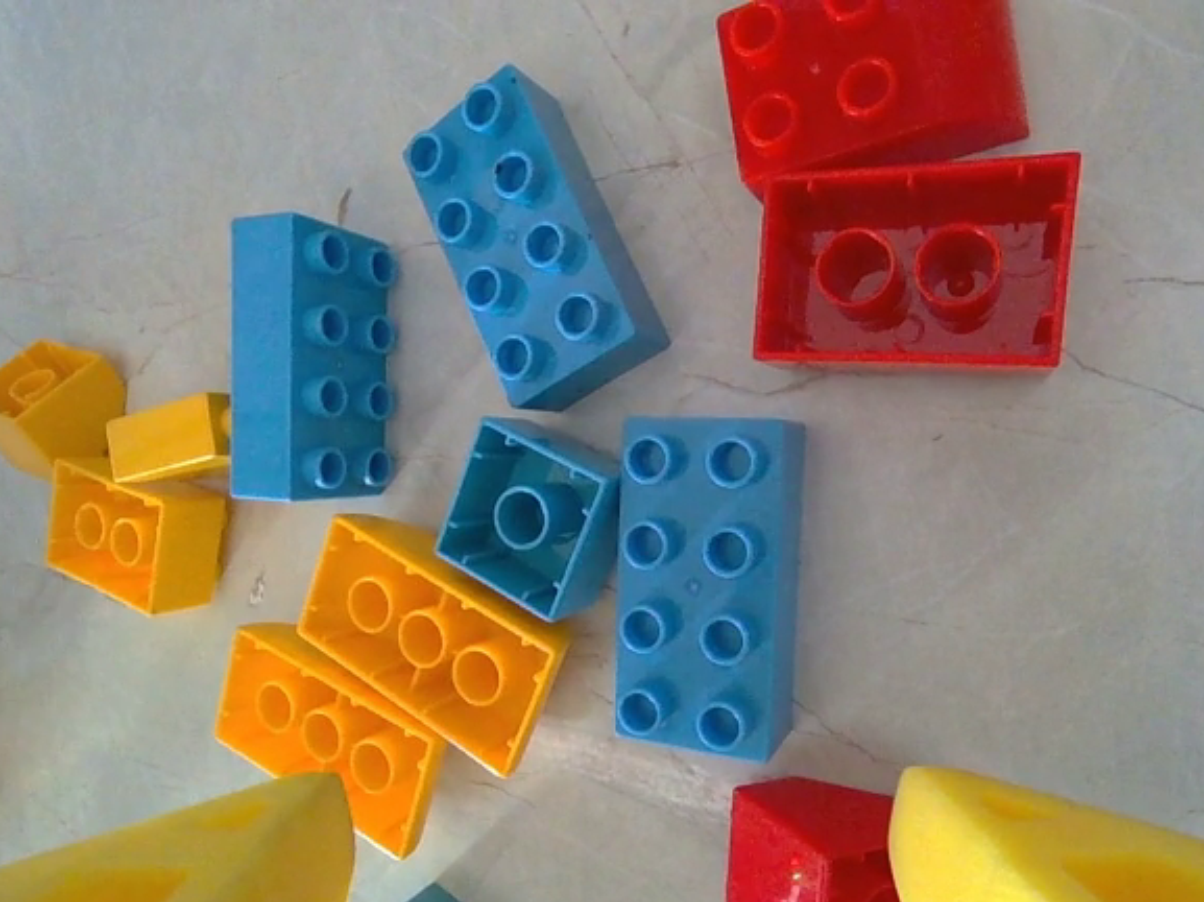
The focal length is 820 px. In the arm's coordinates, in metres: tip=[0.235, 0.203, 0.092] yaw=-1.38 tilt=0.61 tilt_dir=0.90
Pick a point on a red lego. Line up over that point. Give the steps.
Red lego: at (937, 262)
Spot straight below the gripper: (760, 689)
Error right in the image ≈ 0.031 m
Error up in the image ≈ 0.073 m
Image right, in the arm's axes = (cos(yaw), sin(yaw)) = (cos(-1.38), sin(-1.38)) = (0.190, -0.982)
Image up, in the arm's axes = (-sin(yaw), cos(yaw)) = (0.982, 0.190)
Move = error right × image right + error up × image up = 0.031 × (0.190, -0.982) + 0.073 × (0.982, 0.190) = (0.078, -0.017) m
Target = tip + move = (0.235, 0.203) + (0.078, -0.017) = (0.313, 0.186) m
Distance to move = √(0.078² + (-0.017)²) = 0.080 m
Lined up before the move (within 0.02 m)? 0.080 ≥ 0.02, so no
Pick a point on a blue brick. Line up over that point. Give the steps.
Blue brick: at (566, 318)
Spot straight below the gripper: (760, 689)
Error right in the image ≈ -0.035 m
Error up in the image ≈ 0.070 m
Image right, in the arm's axes = (cos(yaw), sin(yaw)) = (cos(-1.38), sin(-1.38)) = (0.190, -0.982)
Image up, in the arm's axes = (-sin(yaw), cos(yaw)) = (0.982, 0.190)
Move = error right × image right + error up × image up = -0.035 × (0.190, -0.982) + 0.070 × (0.982, 0.190) = (0.062, 0.048) m
Target = tip + move = (0.235, 0.203) + (0.062, 0.048) = (0.297, 0.251) m
Distance to move = √(0.062² + 0.048²) = 0.078 m
Lined up before the move (within 0.02 m)? 0.078 ≥ 0.02, so no
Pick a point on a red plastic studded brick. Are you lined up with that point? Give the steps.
Red plastic studded brick: at (835, 82)
Spot straight below the gripper: (760, 689)
Error right in the image ≈ 0.016 m
Error up in the image ≈ 0.105 m
Image right, in the arm's axes = (cos(yaw), sin(yaw)) = (cos(-1.38), sin(-1.38)) = (0.190, -0.982)
Image up, in the arm's axes = (-sin(yaw), cos(yaw)) = (0.982, 0.190)
Move = error right × image right + error up × image up = 0.016 × (0.190, -0.982) + 0.105 × (0.982, 0.190) = (0.106, 0.004) m
Target = tip + move = (0.235, 0.203) + (0.106, 0.004) = (0.341, 0.207) m
Distance to move = √(0.106² + 0.004²) = 0.106 m
Lined up (within 0.02 m)? 0.106 ≥ 0.02, so no
